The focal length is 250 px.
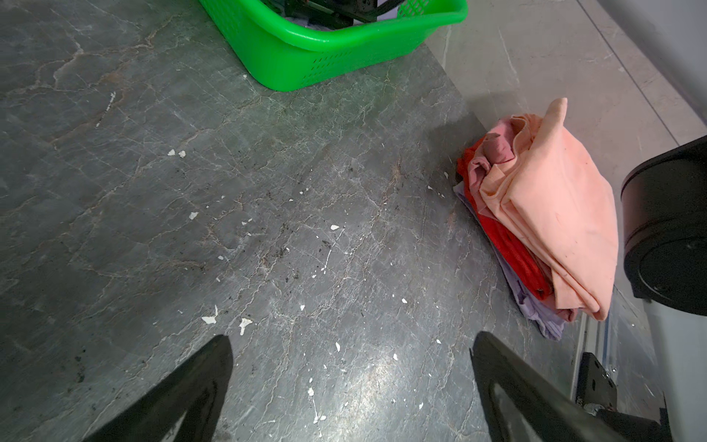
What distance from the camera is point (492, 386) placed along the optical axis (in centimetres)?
8.3

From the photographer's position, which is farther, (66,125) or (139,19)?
(139,19)

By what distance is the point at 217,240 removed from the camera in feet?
0.660

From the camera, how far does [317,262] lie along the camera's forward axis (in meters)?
0.234

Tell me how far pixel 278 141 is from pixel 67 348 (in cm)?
20.4

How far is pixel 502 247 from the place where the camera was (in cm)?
33.4

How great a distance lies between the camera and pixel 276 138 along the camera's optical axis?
0.259 metres

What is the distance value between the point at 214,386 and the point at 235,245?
13.8cm

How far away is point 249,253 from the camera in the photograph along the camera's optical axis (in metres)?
0.209

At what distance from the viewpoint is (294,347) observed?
20.0cm

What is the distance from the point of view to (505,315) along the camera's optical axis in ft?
1.071

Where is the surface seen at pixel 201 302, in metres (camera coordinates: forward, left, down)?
(0.183, 0.113, 0.063)

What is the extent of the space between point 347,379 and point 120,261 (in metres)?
0.190

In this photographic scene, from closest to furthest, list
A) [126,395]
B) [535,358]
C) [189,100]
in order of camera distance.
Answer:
1. [126,395]
2. [189,100]
3. [535,358]

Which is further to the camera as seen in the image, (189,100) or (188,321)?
(189,100)

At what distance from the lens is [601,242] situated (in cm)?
33.4

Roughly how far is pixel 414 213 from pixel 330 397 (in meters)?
0.202

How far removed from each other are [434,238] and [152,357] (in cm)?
28.6

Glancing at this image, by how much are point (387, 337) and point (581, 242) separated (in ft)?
0.918

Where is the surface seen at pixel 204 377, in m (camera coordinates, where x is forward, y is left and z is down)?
(0.076, 0.046, 0.048)

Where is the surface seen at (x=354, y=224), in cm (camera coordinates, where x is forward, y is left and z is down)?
(26.6, -0.1, 1.3)

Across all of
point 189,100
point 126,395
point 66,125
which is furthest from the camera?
point 189,100

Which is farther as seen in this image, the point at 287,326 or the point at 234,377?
the point at 287,326
